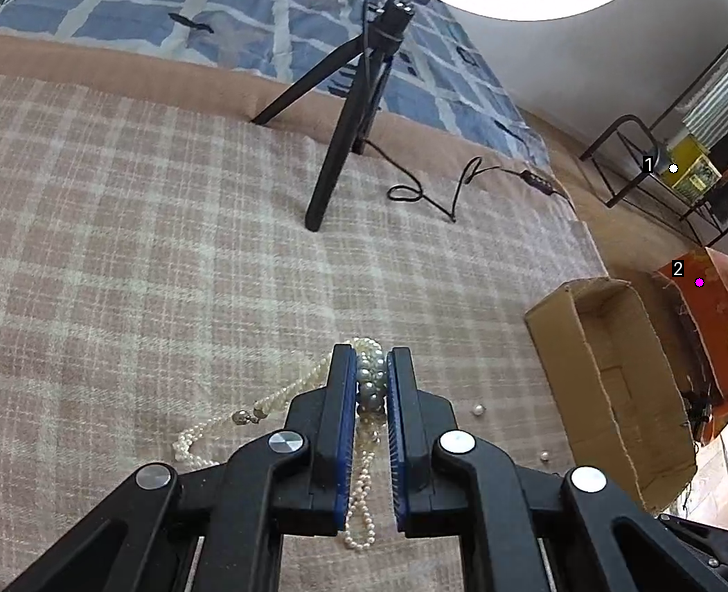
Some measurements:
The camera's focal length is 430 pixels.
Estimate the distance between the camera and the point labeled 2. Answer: 1372 mm.
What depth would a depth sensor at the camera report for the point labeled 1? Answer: 1757 mm.
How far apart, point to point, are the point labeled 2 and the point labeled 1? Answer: 774 mm.
